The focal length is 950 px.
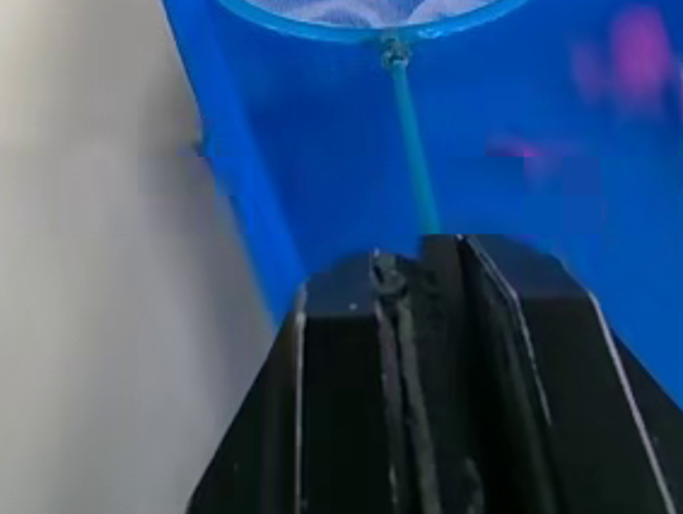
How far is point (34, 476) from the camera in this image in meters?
0.27

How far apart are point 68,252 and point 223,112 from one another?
10.0cm

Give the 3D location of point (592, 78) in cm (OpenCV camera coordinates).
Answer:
(7.9, -5.7, 29.5)

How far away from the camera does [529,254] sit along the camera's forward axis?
0.271ft

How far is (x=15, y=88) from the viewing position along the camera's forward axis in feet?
1.10

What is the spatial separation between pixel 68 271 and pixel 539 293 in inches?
9.71

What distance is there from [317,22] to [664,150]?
150mm

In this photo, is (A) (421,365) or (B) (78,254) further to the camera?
(B) (78,254)

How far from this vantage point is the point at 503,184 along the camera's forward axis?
279 millimetres

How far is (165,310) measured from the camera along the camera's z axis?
11.46 inches

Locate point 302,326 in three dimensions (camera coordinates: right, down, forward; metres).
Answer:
(-0.003, 0.005, 0.072)

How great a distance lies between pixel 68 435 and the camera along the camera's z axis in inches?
10.87

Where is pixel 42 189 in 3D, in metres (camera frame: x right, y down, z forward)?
(-0.099, -0.023, 0.315)

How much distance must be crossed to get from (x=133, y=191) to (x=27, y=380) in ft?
0.22

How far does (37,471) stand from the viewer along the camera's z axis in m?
0.27

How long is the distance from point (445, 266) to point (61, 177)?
0.839 feet

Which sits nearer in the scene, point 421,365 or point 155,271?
point 421,365

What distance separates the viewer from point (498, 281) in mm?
76

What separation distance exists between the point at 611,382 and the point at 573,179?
0.729ft

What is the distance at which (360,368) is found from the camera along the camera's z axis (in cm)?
6.7
